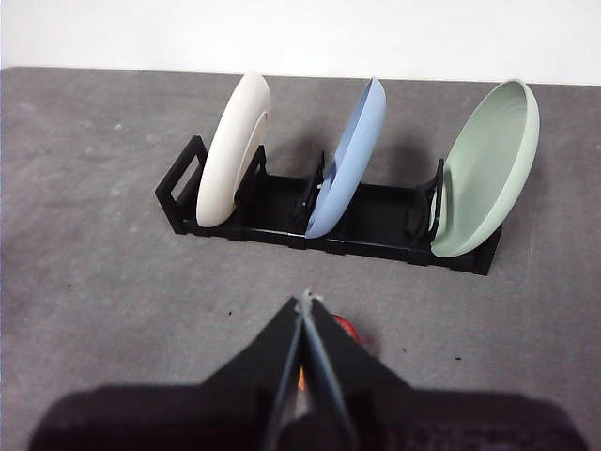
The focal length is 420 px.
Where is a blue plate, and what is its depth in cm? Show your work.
Location: (362, 132)
Endpoints: (318, 237), (381, 85)
Span in the image = √((381 − 318)² + (237 − 85)²) = 165 px
Real span ≈ 17.3 cm
Distance = focal length × real span ÷ span in the image = 420 × 17.3 ÷ 165 = 44.0 cm
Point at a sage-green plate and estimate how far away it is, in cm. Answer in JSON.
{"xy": [491, 155], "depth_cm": 48.0}
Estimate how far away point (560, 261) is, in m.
0.49
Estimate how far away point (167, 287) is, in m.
0.52
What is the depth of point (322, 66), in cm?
79.5
